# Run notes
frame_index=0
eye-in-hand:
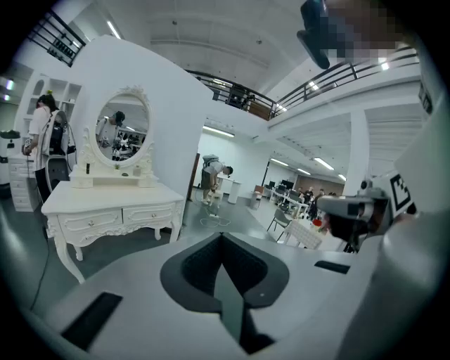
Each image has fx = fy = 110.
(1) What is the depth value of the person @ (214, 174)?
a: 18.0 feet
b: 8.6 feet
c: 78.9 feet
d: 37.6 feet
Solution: b
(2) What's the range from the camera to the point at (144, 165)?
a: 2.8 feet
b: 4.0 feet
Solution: a
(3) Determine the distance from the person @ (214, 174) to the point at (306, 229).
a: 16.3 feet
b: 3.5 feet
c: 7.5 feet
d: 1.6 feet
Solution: c
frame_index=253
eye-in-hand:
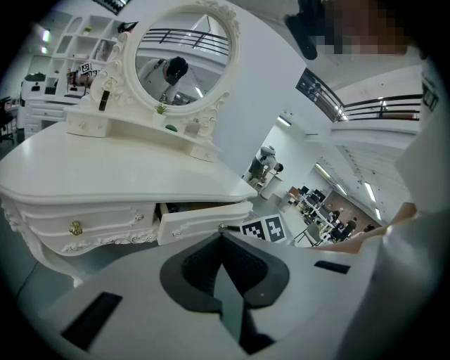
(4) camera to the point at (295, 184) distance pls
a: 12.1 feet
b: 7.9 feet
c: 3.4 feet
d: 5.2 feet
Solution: a
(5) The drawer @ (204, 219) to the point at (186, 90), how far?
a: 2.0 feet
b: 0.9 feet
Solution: a
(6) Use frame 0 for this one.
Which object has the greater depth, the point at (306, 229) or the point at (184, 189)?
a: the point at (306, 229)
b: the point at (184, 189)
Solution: a
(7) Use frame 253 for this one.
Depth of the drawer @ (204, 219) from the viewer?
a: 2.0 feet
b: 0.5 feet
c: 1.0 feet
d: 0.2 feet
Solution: c
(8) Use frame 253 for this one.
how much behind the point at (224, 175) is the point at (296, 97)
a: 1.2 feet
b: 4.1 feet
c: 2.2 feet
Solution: b
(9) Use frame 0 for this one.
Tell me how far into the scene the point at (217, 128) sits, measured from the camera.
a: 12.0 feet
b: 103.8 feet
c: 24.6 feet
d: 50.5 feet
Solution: a
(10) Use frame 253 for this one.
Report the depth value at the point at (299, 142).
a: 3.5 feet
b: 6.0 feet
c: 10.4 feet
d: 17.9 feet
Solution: c
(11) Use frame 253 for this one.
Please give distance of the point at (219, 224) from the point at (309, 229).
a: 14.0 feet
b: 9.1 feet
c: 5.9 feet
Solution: b
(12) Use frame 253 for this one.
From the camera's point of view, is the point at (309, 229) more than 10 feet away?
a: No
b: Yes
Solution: a
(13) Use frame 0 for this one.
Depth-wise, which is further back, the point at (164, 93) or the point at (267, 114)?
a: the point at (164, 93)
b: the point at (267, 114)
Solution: b
